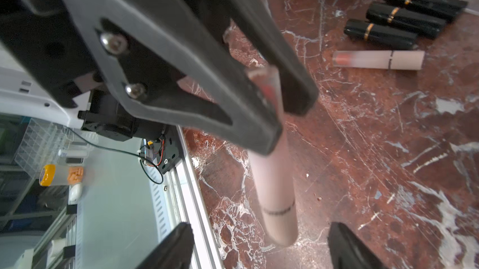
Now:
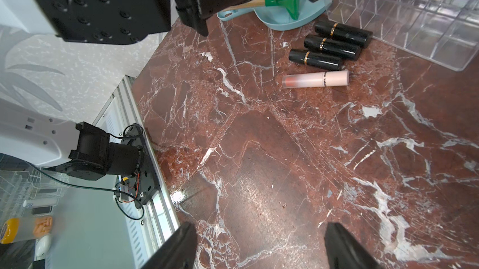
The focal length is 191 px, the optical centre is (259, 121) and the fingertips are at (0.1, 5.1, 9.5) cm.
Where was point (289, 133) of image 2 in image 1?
[334, 120]
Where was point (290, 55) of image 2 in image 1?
[347, 26]
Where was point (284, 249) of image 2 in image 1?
[315, 244]
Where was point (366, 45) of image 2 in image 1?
[454, 20]
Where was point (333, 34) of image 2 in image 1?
[410, 3]
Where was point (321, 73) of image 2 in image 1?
[385, 52]
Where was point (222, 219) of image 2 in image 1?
[247, 199]
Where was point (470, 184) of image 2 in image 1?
out of view
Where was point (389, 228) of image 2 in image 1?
[454, 248]
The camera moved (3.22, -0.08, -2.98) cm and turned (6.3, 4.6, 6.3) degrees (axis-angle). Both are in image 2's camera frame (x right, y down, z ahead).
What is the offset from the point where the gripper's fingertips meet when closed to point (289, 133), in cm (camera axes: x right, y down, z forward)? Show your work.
In image 1: (334, 120)
Lens distortion: small
Without the rotation = (334, 120) rotated by (-6.3, -4.6, -6.3) degrees = (318, 134)
Disparity in x = 318 - 289 = 29 px
Pixels from centre = 318 - 259 = 59 px
Depth = (focal length * move right - pixels from centre * move ahead) / disparity = (191 * 3.22 - 59 * (-2.98)) / 29 = (615.02 - (-175.82)) / 29 = 790.84 / 29 = 27.3 cm
Right of the camera = (x - centre x) * depth / focal length = (289 - 259) * 27.3 / 191 = 4.3 cm
Down from the camera = (y - centre y) * depth / focal length = (133 - 121) * 27.3 / 191 = 1.7 cm
Offset = (right, down, depth) - fingertips = (4.3, 1.7, 27.3) - (0.1, 5.1, 9.5) = (4.2, -3.4, 17.8) cm
If I closed now, would that point be between the fingertips? no
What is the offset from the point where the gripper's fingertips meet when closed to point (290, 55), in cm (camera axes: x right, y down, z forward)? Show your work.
In image 1: (347, 26)
Lens distortion: small
Without the rotation = (347, 26) rotated by (-6.3, -4.6, -6.3) degrees = (317, 46)
Disparity in x = 317 - 290 = 27 px
Pixels from centre = 317 - 259 = 58 px
Depth = (focal length * move right - pixels from centre * move ahead) / disparity = (191 * 3.22 - 58 * (-2.98)) / 27 = (615.02 - (-172.84)) / 27 = 787.86 / 27 = 29.2 cm
Right of the camera ≈ 4.8 cm
Down from the camera ≈ -9.5 cm
Offset = (right, down, depth) - fingertips = (4.8, -9.5, 29.2) - (0.1, 5.1, 9.5) = (4.7, -14.6, 19.7) cm
If I closed now, would that point be between the fingertips? no
